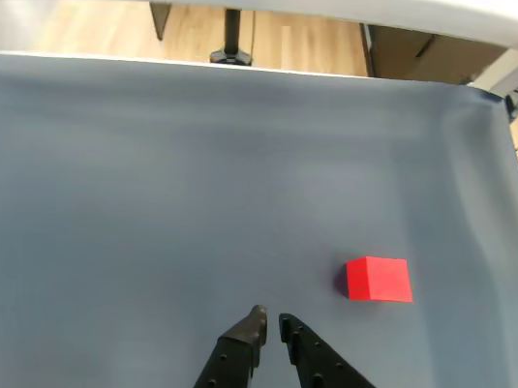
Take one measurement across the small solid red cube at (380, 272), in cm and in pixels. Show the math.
Physical size ≈ 3.3 cm
Edge pixels: (379, 300), (381, 257)
Apparent size = √((381 - 379)² + (300 - 257)²) = 43 px
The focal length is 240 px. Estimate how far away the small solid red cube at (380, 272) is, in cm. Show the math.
Depth = focal length · physical size / apparent size = 240 · 3.3 / 43 = 18.4 cm
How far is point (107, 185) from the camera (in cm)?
22.5
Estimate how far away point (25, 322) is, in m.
0.196
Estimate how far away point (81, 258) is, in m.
0.210
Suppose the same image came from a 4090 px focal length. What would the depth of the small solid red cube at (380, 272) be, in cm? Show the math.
Depth = focal length · physical size / apparent size = 4090 · 3.3 / 43 = 313.9 cm
